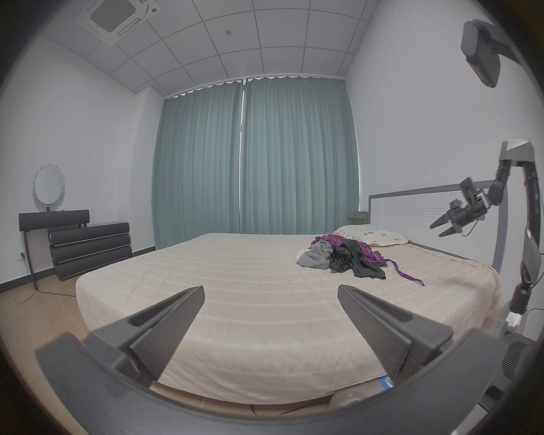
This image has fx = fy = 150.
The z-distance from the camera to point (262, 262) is 78 centimetres.
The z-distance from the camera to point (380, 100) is 110 centimetres.
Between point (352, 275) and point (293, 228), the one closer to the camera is point (352, 275).
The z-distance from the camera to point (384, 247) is 96 centimetres.
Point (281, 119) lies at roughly 189 centimetres from the camera.
